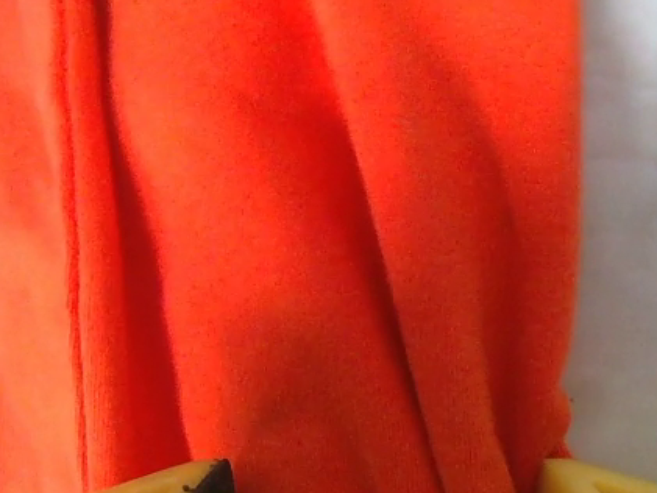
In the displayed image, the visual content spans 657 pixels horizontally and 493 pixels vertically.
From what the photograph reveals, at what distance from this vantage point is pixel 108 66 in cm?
10.9

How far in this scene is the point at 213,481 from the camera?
8.6 cm

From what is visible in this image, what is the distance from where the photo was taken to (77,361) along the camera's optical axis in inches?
4.36

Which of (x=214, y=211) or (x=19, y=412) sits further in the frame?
(x=19, y=412)

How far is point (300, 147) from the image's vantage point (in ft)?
0.327

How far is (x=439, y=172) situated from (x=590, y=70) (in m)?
0.027

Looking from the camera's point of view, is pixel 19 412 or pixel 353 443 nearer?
pixel 353 443

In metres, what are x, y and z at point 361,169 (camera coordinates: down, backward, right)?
(-0.012, -0.094, 0.005)

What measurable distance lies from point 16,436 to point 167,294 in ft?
0.162

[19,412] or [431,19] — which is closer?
[431,19]

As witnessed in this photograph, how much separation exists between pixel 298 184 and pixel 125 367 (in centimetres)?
4.4

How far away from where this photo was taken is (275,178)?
10.0cm

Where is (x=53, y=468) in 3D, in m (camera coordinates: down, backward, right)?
(0.043, -0.122, -0.053)

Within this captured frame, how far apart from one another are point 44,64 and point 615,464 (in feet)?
0.377

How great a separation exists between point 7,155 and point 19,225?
0.55 inches

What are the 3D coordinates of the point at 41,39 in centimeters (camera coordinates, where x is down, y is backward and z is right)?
(-3.7, -11.3, -5.1)

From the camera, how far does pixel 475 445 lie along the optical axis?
8.8 centimetres

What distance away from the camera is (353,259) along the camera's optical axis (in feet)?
0.318

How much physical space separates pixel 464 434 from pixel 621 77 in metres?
0.058

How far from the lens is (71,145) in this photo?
11.0 cm

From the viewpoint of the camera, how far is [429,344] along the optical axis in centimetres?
9.1
